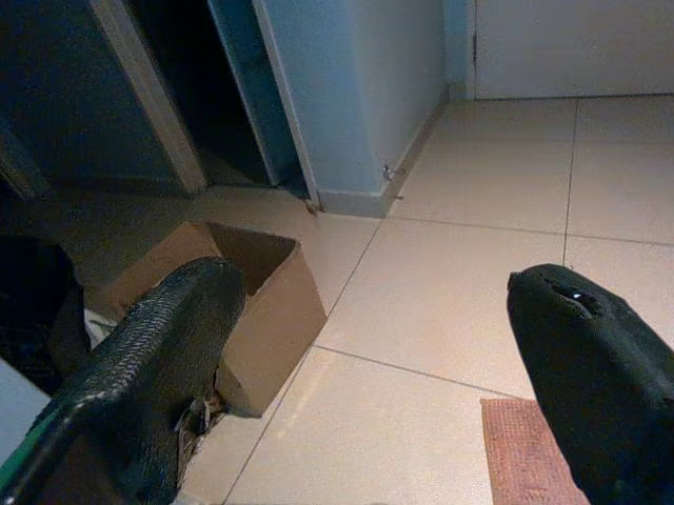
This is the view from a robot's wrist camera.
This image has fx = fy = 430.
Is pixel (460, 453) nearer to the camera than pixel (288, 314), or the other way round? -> pixel (460, 453)
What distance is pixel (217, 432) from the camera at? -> roughly 917 mm
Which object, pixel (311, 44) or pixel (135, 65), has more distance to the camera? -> pixel (135, 65)
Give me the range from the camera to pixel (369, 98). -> roughly 1143 mm
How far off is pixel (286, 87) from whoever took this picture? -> roughly 1170 mm
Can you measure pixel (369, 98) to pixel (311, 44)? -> roughly 199 mm
